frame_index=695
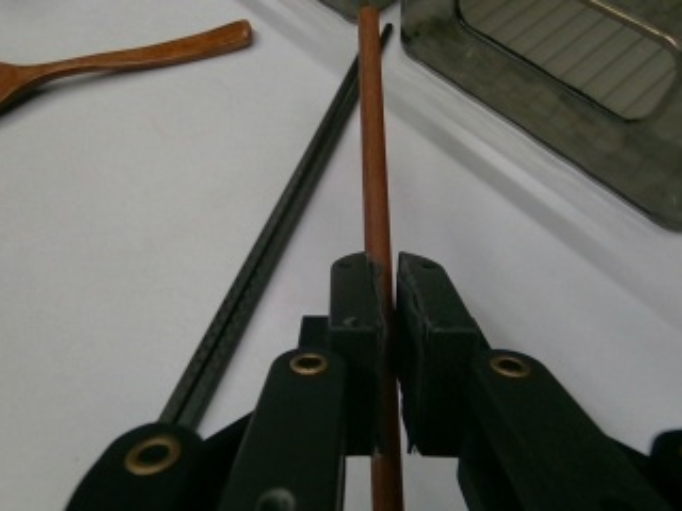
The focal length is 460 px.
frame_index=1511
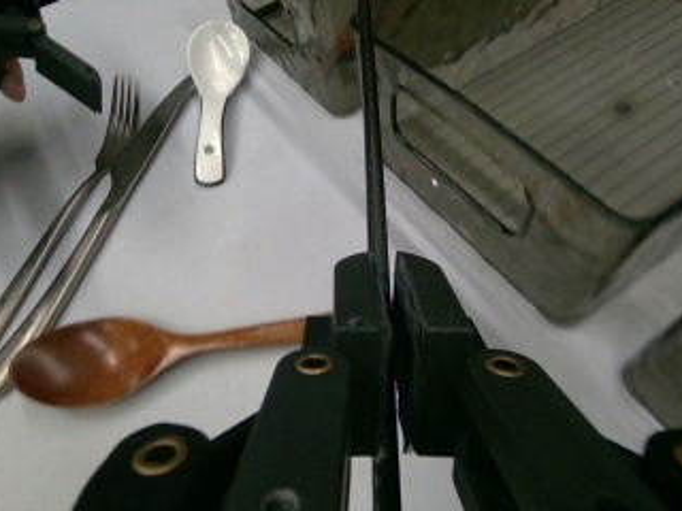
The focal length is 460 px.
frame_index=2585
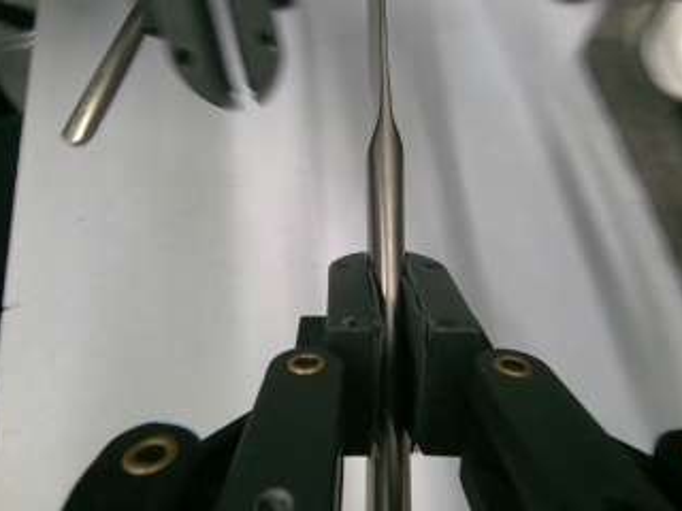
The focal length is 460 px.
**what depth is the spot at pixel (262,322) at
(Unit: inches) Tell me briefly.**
Looks like 6.8 inches.

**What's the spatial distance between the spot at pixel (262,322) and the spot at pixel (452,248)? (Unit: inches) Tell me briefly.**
Close to 3.0 inches.

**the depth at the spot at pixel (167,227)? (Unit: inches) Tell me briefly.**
Looks like 7.5 inches.

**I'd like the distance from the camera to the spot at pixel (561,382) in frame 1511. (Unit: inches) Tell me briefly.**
About 7.3 inches from the camera.

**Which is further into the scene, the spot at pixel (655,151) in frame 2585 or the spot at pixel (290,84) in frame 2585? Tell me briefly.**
Farther: the spot at pixel (290,84) in frame 2585

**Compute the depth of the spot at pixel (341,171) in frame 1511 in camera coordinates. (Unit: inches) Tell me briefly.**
The camera is 10.3 inches from the spot at pixel (341,171) in frame 1511.

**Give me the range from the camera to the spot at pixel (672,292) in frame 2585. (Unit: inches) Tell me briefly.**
The depth is 6.5 inches.

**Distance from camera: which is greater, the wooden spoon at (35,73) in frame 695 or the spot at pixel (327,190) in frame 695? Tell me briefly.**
The wooden spoon at (35,73) in frame 695 is the more distant one.

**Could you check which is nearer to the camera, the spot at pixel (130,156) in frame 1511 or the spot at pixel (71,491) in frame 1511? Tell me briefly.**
The spot at pixel (71,491) in frame 1511 is closest.

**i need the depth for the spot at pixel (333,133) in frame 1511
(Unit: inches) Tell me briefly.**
The depth is 11.0 inches.

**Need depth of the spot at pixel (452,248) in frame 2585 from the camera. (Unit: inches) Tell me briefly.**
The camera is 7.0 inches from the spot at pixel (452,248) in frame 2585.

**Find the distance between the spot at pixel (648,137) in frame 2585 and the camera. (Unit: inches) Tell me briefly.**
6.6 inches or so.

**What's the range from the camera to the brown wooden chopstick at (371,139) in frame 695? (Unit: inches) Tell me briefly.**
The depth is 4.1 inches.

